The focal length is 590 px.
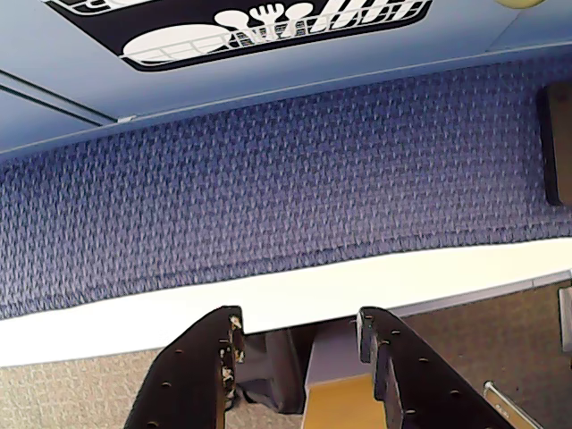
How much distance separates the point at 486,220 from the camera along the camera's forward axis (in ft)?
1.115

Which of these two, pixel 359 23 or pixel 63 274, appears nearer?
pixel 359 23

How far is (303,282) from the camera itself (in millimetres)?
346

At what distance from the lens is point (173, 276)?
1.126ft

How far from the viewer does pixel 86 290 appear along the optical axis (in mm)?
346

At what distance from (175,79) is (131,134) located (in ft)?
0.236

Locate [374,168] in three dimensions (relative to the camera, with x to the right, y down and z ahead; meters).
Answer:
(0.039, -0.025, 0.337)

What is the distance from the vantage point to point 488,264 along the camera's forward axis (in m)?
0.344

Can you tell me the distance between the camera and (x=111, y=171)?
1.111 ft

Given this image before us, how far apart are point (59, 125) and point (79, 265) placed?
0.085m

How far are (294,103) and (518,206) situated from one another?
0.144 m

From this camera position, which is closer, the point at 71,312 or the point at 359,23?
the point at 359,23

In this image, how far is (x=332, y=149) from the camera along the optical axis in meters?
0.337

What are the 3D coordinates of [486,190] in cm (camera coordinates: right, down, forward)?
(10.5, -1.2, 33.8)

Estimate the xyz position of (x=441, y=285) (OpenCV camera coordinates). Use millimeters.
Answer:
(80, 44, 345)

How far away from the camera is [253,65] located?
0.927 ft

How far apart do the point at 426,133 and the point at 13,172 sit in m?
0.245

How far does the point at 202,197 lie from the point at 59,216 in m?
0.088

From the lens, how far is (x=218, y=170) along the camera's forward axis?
13.30 inches

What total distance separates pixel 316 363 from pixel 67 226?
0.189 meters
